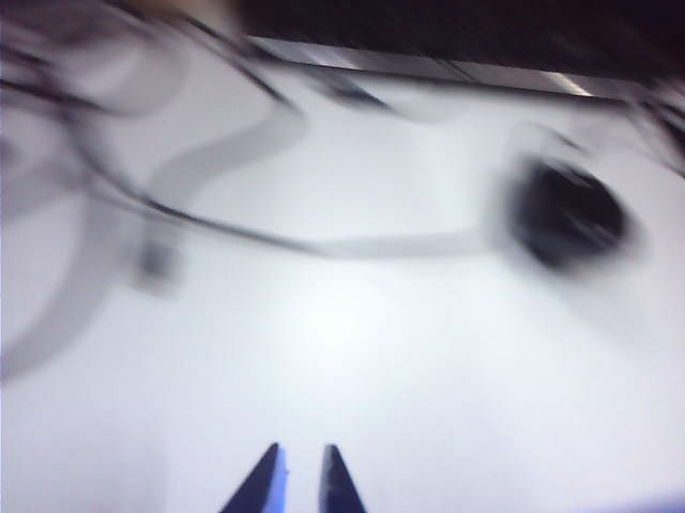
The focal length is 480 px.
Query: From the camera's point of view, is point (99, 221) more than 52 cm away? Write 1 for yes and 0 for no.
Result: 0
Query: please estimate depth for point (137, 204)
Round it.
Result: About 22 cm
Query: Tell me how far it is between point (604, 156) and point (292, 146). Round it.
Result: About 28 cm
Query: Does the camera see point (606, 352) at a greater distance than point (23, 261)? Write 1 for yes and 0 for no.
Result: 1
